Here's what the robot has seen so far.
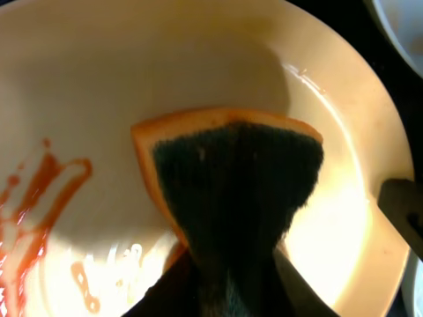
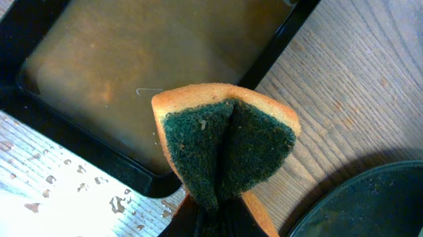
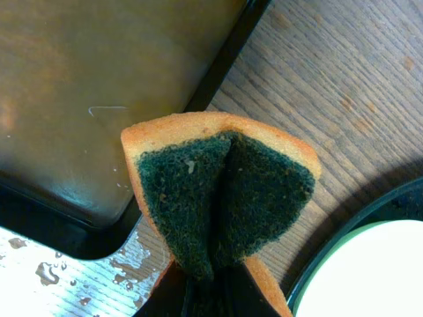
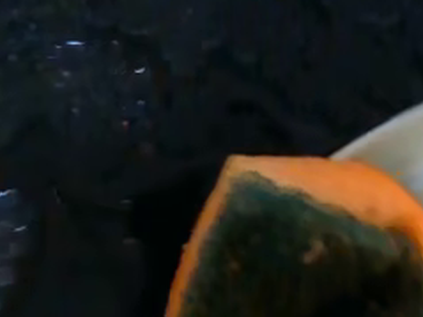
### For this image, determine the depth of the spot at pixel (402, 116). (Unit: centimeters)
approximately 10.8 cm

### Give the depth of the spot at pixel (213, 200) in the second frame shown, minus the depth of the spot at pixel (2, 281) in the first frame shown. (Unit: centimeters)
-2.7 cm

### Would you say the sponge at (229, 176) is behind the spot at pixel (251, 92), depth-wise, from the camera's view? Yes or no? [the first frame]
no

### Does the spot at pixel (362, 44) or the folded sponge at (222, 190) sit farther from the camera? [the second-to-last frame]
the spot at pixel (362, 44)

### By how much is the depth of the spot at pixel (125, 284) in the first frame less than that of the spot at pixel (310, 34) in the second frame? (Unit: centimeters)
12.8 cm

